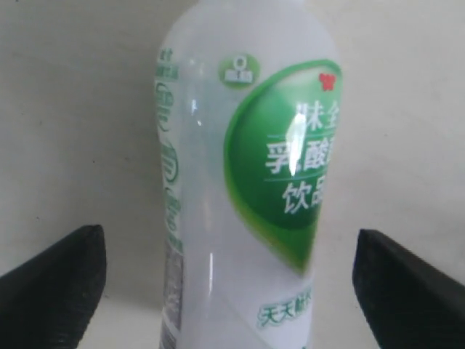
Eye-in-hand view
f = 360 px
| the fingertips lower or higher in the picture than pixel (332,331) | higher |
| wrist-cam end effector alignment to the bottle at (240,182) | 0.00 m to the right, then 0.03 m up |
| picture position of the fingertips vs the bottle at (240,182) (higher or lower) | lower |
